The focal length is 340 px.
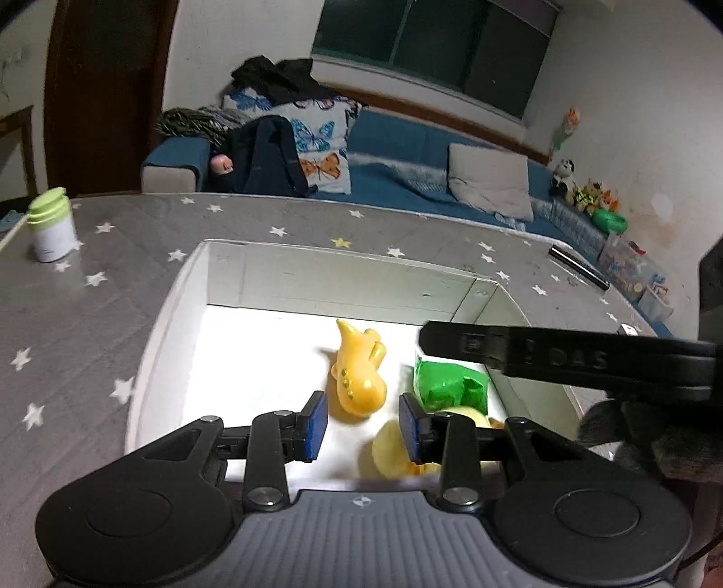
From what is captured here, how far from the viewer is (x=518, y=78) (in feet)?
7.186

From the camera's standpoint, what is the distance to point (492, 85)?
2228mm

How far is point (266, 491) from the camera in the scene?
0.201ft

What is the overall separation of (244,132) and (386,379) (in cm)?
108.7

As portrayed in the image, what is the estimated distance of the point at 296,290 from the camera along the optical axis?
29.0cm

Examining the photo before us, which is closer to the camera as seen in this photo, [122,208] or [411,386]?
[411,386]

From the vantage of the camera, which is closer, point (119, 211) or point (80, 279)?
point (80, 279)

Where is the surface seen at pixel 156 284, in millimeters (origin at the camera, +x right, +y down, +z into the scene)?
(-212, -34, 294)

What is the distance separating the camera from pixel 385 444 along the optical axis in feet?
0.635

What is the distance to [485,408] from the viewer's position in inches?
9.45

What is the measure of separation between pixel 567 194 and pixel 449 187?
1.008 meters

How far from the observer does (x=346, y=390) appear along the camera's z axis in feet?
0.727

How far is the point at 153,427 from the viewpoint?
0.137 m

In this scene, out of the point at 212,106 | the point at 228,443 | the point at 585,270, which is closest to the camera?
the point at 228,443

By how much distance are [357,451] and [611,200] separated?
2.534 meters

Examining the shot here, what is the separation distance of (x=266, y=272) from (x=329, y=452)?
15.2cm

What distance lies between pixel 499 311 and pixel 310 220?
0.294m

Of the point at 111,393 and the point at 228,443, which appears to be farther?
the point at 111,393

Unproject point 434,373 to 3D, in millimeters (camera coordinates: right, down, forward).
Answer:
(55, 44, 259)

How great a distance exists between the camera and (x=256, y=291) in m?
0.282

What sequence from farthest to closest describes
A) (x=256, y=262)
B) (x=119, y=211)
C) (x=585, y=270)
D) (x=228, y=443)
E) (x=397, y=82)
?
(x=397, y=82) > (x=585, y=270) > (x=119, y=211) > (x=256, y=262) > (x=228, y=443)

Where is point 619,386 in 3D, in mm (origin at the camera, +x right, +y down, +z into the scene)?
(85, 23, 87)

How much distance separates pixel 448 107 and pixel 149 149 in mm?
2141
